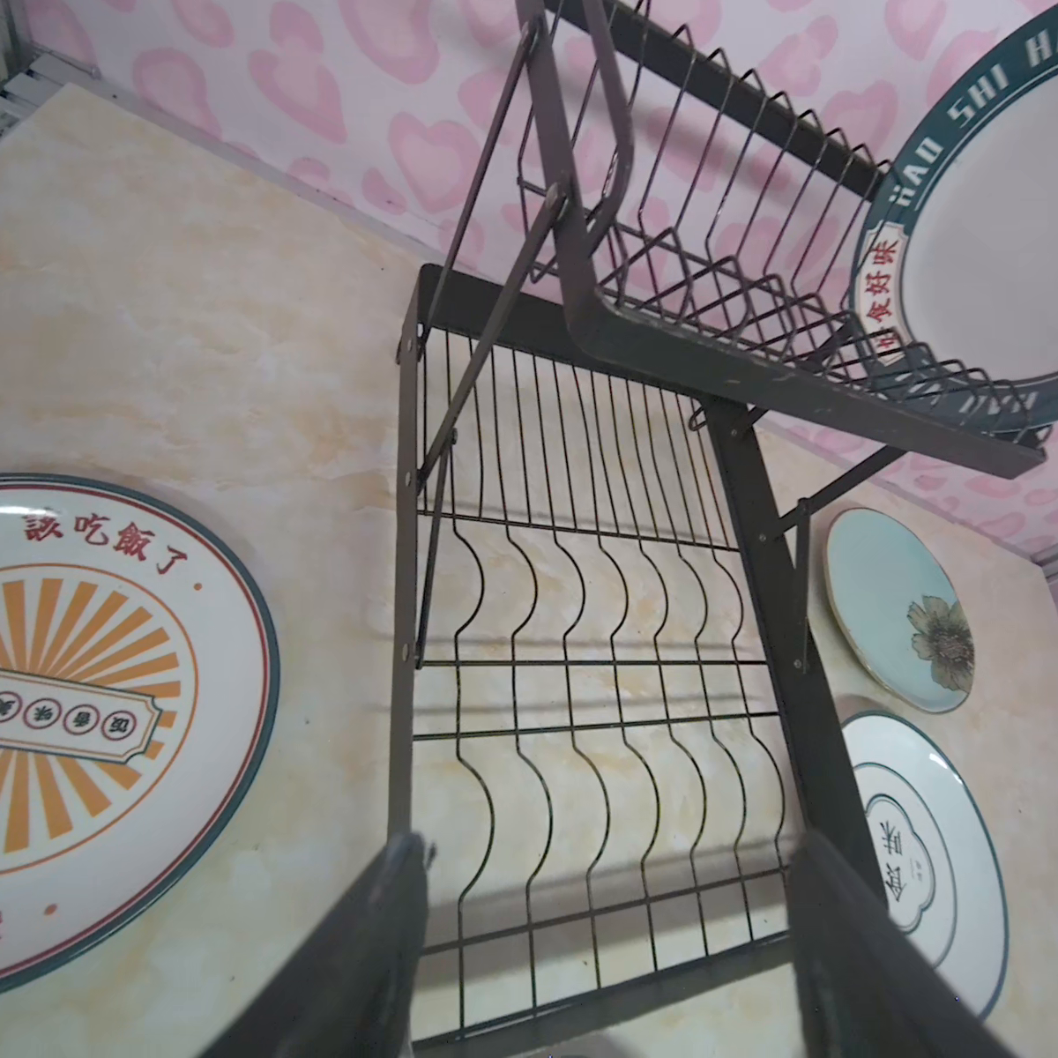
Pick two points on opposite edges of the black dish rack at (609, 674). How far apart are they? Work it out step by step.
Real size ≈ 46.9 cm
Opposite edges: (711, 986), (728, 64)
Size in the image = √((728 − 711)² + (986 − 64)²) = 922 px
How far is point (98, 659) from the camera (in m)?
0.277
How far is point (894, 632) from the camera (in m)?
0.584
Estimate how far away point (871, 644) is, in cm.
55.7
